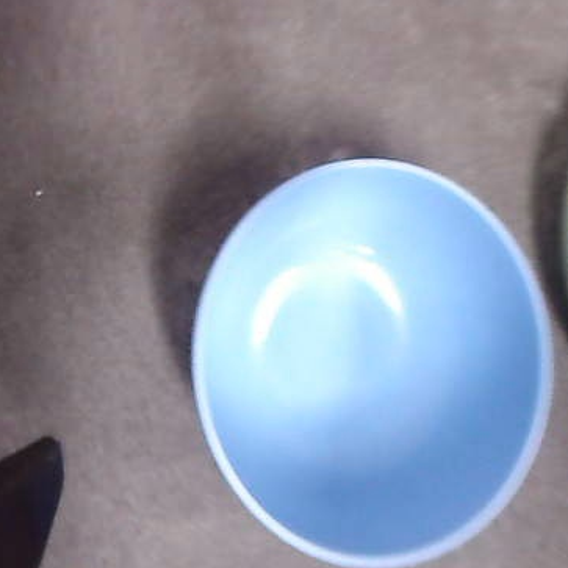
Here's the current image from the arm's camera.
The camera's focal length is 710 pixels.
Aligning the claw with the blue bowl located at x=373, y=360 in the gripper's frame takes 1.8 cm to the right and 6.2 cm down.
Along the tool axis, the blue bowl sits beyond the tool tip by 15.8 cm.
